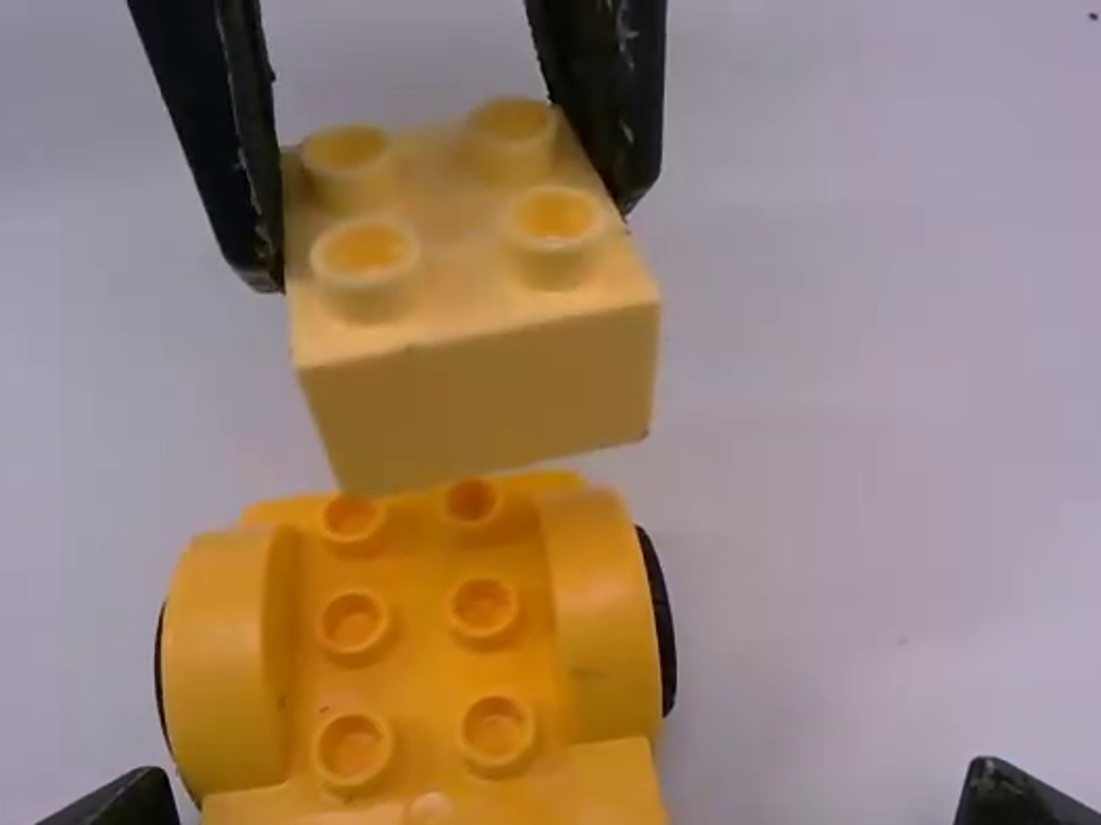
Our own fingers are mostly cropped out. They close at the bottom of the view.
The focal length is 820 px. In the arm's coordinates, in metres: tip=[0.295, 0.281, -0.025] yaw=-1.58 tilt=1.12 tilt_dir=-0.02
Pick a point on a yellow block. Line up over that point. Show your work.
Yellow block: at (475, 297)
Spot straight below the gripper: (570, 811)
Gap right in the image ≈ -0.009 m
Gap up in the image ≈ 0.029 m
Image right, in the arm's axes = (cos(yaw), sin(yaw)) = (cos(-1.58), sin(-1.58)) = (-0.009, -1.000)
Image up, in the arm's axes = (-sin(yaw), cos(yaw)) = (1.000, -0.009)
Move = gap right × image right + gap up × image up = -0.009 × (-0.009, -1.000) + 0.029 × (1.000, -0.009) = (0.029, 0.009) m
Goal = tip + move = (0.295, 0.281) + (0.029, 0.009) = (0.324, 0.290) m
Distance to move = √(0.029² + 0.009²) = 0.030 m
Lined up before moving (within 0.02 m)? 0.030 ≥ 0.02, so no
